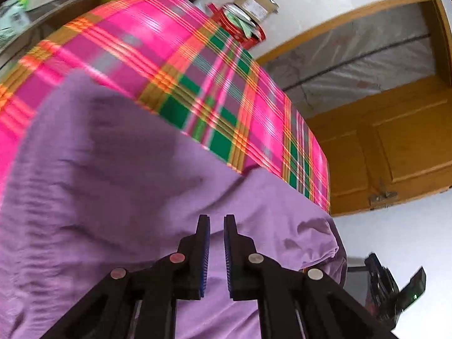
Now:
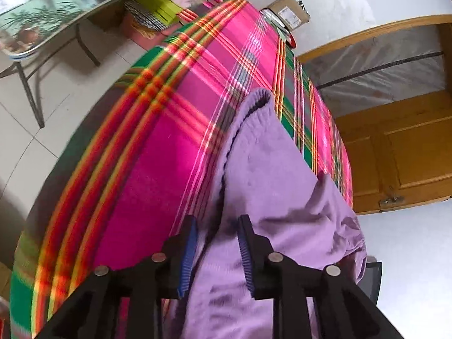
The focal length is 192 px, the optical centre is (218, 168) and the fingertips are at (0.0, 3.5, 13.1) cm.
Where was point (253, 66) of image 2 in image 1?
[131, 51]
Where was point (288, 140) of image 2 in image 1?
[156, 125]
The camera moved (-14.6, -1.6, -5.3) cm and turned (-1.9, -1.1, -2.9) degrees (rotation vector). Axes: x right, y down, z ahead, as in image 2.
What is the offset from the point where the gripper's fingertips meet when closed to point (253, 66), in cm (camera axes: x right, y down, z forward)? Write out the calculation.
In image 1: (131, 51)
Lens distortion: too large to triangulate
Depth ≈ 23.7 cm
Right of the camera ≈ 4.9 cm
Down from the camera ≈ -14.2 cm
Offset = (right, down, depth) − fingertips = (4.9, -14.2, 23.7) − (0.0, 3.5, 13.1) = (4.9, -17.7, 10.6) cm
Would the fingertips close on that exact spot? no
